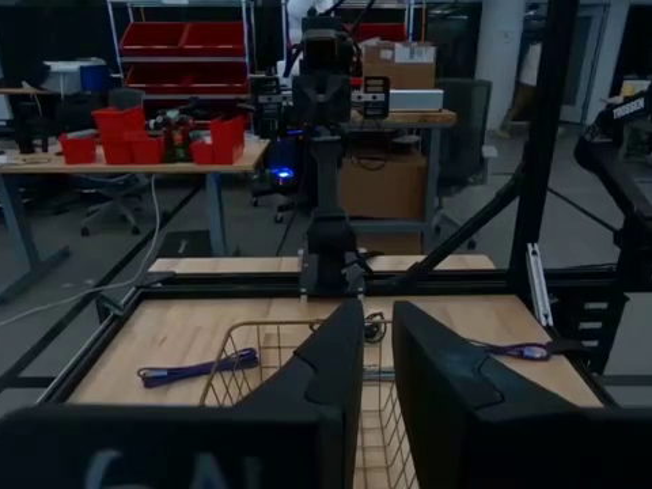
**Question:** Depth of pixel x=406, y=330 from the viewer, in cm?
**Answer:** about 8.9 centimetres

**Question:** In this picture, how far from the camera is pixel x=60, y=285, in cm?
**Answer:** about 271.0 centimetres

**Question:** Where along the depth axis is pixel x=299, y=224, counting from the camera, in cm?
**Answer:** about 349.5 centimetres

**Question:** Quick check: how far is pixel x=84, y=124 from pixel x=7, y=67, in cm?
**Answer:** about 218.9 centimetres

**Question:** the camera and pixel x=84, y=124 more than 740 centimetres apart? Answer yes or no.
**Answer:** no

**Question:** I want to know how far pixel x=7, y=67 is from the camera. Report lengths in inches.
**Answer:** about 173.7 inches

